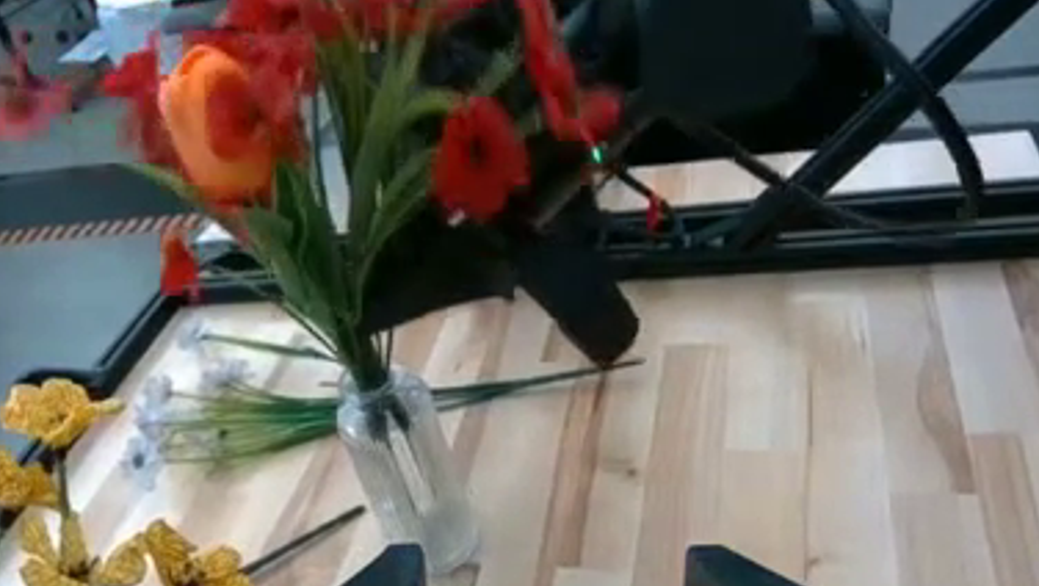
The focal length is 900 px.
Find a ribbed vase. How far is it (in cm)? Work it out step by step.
Position in the image: (410, 474)
Endpoints: (364, 487), (455, 455)
Size in pixels = √((455 - 364)² + (487 - 455)²) = 96 px
Actual size ≈ 4.9 cm
Depth = focal length · actual size / size in pixels = 900 · 4.9 / 96 = 45.9 cm
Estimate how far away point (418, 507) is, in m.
0.46
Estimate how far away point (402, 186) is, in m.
0.33
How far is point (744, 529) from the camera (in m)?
0.49
